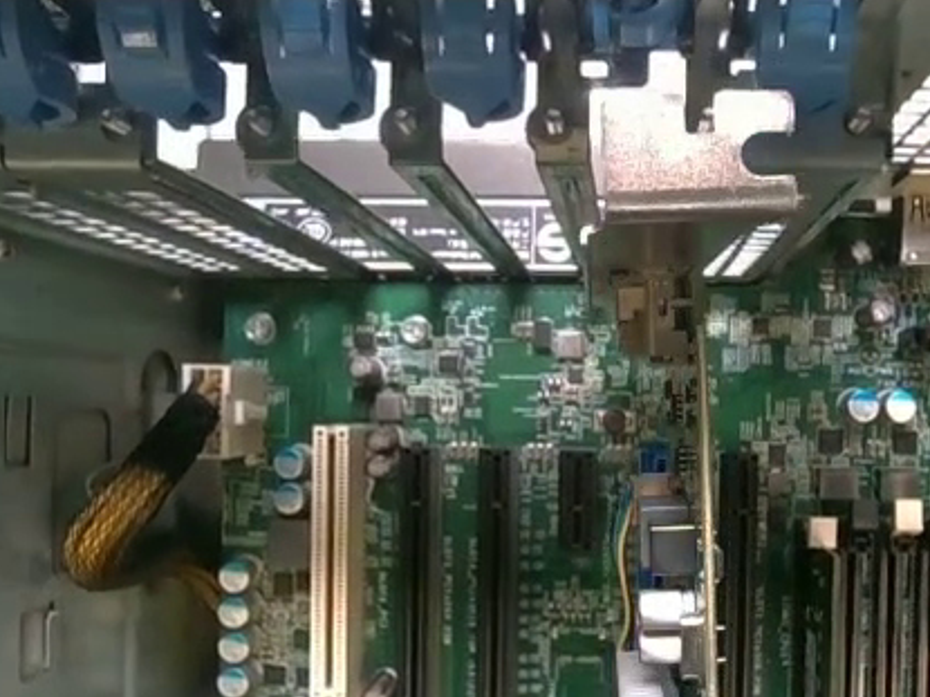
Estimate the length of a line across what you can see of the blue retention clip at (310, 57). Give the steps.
Physical size ≈ 1.2 cm
Edges: (267, 67), (361, 46)
Size in pixels = sqrt((361 - 267)^2 + (67 - 46)^2) = 96 px
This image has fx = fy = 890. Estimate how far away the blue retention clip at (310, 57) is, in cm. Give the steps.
Distance = focal length * physical size / size in pixels = 890 * 1.2 / 96 = 11.1 cm
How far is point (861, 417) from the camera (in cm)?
21.8
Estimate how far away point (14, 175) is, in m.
0.127
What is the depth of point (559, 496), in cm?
22.3
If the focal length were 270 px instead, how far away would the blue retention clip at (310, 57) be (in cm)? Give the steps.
Distance = focal length * physical size / size in pixels = 270 * 1.2 / 96 = 3.4 cm
